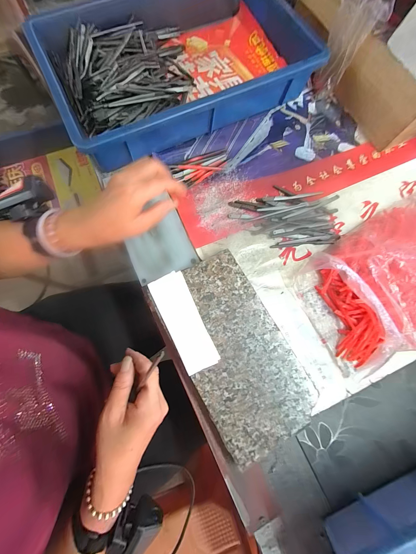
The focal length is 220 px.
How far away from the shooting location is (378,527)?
243 mm

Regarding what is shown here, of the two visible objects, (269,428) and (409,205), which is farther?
(409,205)

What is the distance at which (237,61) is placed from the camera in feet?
1.43

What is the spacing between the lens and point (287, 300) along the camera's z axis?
34.1cm

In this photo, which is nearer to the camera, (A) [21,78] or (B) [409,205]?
(B) [409,205]

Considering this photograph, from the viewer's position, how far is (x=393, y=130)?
379mm

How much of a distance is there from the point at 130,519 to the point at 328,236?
451 millimetres

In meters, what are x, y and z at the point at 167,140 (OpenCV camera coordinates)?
(-0.072, -0.239, 0.378)

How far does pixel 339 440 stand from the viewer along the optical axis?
30.2cm

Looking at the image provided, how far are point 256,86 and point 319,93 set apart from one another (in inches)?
6.64

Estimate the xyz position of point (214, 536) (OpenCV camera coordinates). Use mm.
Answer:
(10, 487, 431)

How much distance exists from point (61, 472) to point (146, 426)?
135mm

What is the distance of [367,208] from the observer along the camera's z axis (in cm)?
38.8

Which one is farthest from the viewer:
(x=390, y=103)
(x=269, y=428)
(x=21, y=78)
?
(x=21, y=78)

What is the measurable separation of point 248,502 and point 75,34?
2.473 feet

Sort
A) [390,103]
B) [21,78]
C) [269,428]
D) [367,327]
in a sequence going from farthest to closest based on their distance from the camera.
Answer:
1. [21,78]
2. [390,103]
3. [367,327]
4. [269,428]

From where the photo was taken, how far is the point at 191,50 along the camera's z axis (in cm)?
44.0

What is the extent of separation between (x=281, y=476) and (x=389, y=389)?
18.7 centimetres

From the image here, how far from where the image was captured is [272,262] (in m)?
0.35

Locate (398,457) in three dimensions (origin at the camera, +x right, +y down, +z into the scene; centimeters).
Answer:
(24.3, 23.2, 30.6)

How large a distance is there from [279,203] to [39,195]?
0.34 m

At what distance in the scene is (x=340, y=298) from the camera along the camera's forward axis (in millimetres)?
330

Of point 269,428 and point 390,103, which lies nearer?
point 269,428
